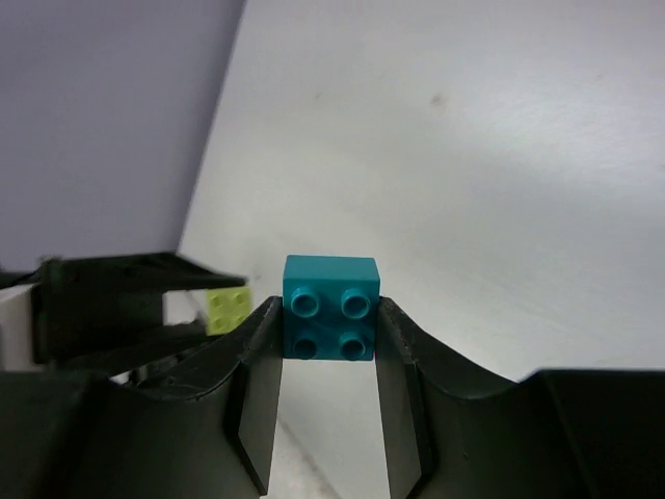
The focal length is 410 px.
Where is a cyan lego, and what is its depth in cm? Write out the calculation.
Position in the image: (330, 291)
Endpoints: (328, 359), (332, 256)
Apparent size = √((332 − 328)² + (359 − 256)²) = 103 px
Actual size ≈ 3.5 cm
Depth = focal length × actual size / apparent size = 410 × 3.5 / 103 = 13.9 cm
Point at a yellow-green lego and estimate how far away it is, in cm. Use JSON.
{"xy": [230, 304], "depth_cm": 29.2}
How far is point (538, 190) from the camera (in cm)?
33.0
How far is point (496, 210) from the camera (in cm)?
35.5
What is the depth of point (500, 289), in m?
0.347
